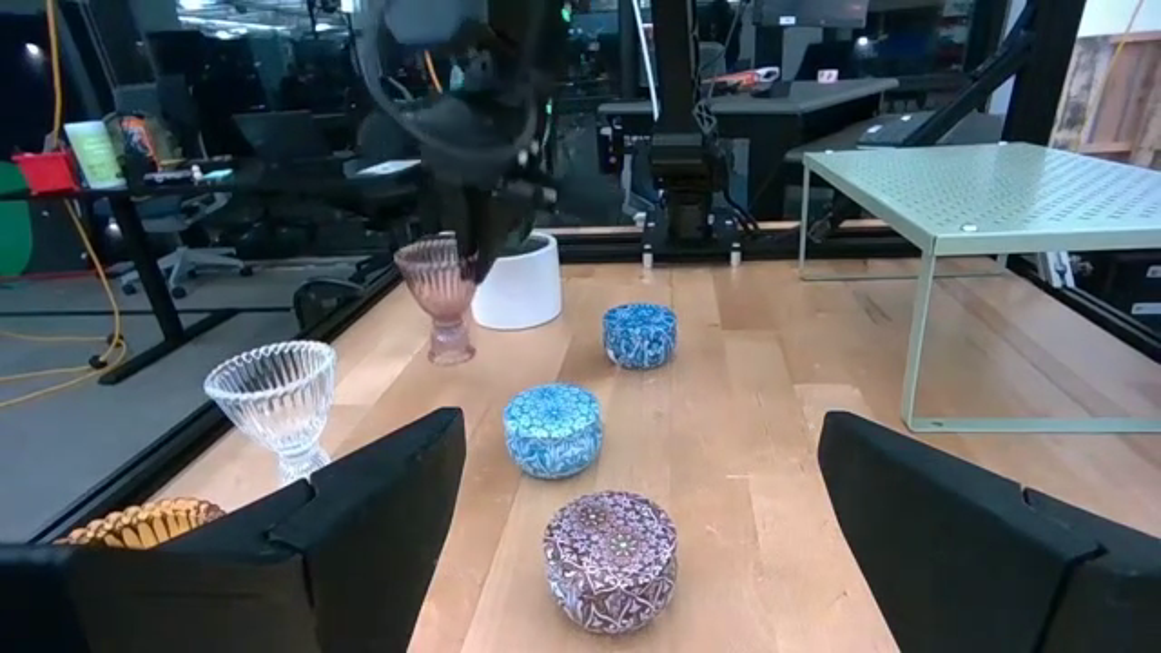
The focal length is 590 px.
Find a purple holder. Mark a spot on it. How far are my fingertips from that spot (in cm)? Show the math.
Where the fingertips would meet: at (640, 435), depth ≈ 11.0 cm
Purple holder: at (610, 534), depth ≈ 27.5 cm
Ahead = object depth - fingertip depth = 27.5 - 11.0 = 16.5 cm
Right of the fingertips ≈ 0.1 cm
Down from the fingertips ≈ 7.5 cm
Distance = √(ahead² + right² + down²) = √(16.5² + 0.1² + 7.5²) = 18.1 cm
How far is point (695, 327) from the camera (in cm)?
56.8
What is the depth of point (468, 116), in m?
0.352
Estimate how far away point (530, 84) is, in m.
0.366
